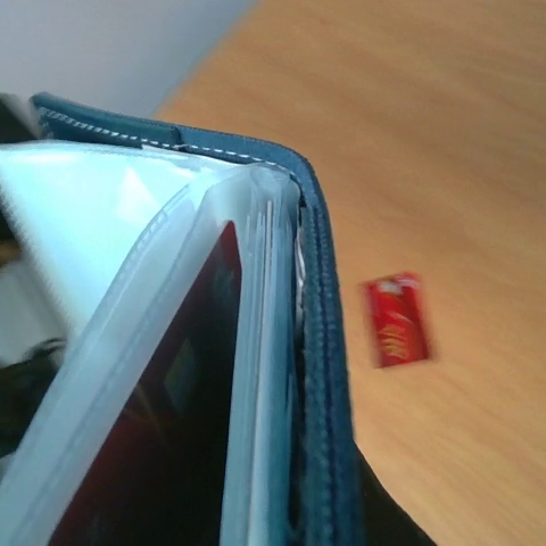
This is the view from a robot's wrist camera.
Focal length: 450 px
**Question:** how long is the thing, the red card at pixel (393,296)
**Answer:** That's around 8.2 centimetres.

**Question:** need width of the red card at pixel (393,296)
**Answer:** I'd put it at 4.5 centimetres.

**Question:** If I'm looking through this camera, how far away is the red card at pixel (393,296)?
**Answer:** I'd estimate 42.3 centimetres.

